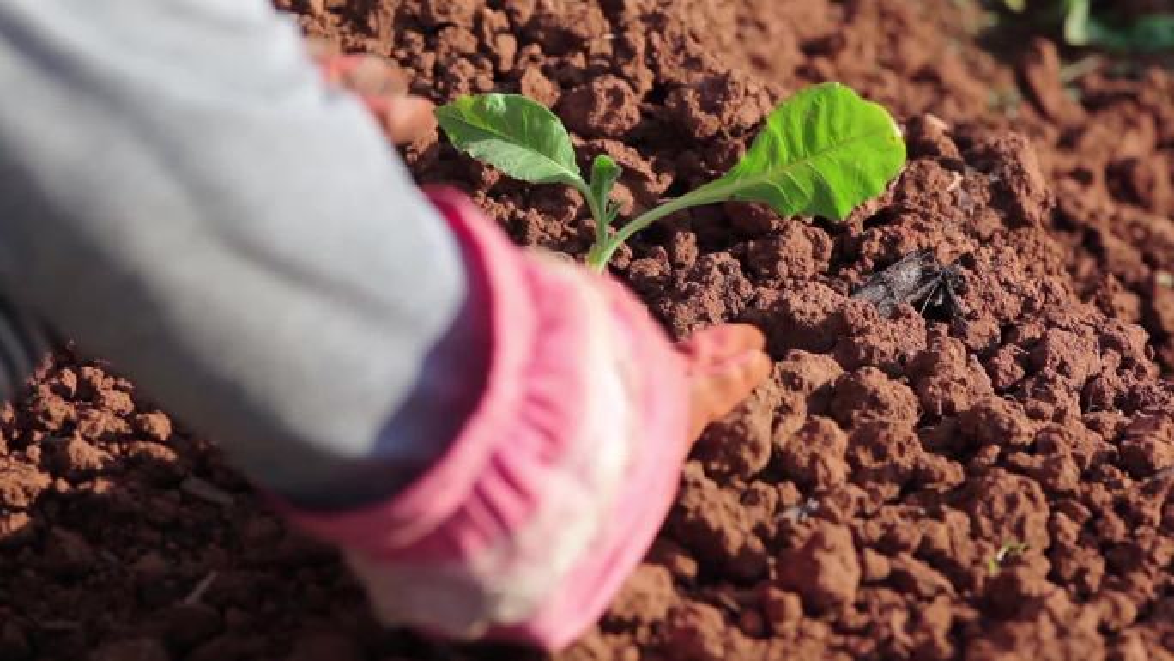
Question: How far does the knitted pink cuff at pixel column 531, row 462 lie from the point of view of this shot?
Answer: about 70.1 cm

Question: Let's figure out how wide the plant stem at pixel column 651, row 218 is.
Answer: about 0.5 cm

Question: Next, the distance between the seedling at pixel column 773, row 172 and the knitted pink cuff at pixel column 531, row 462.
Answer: about 24.0 cm

